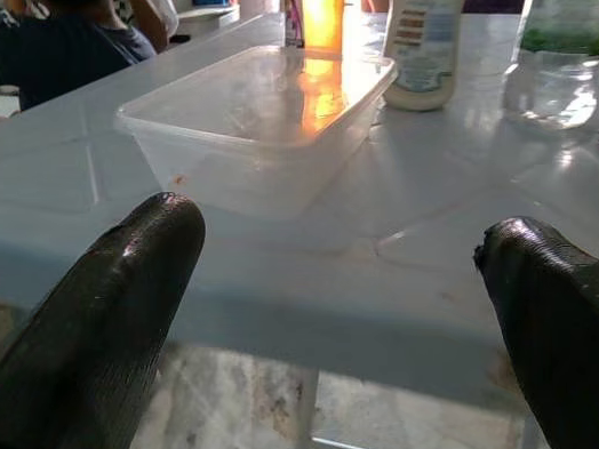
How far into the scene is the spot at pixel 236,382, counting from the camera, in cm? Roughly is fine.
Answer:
96
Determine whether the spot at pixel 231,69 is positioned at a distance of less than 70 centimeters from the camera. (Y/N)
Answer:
Y
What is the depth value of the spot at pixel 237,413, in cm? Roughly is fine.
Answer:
91
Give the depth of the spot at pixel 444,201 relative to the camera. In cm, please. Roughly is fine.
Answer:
24
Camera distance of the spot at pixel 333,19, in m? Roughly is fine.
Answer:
0.39
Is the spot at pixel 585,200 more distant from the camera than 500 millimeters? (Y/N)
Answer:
N
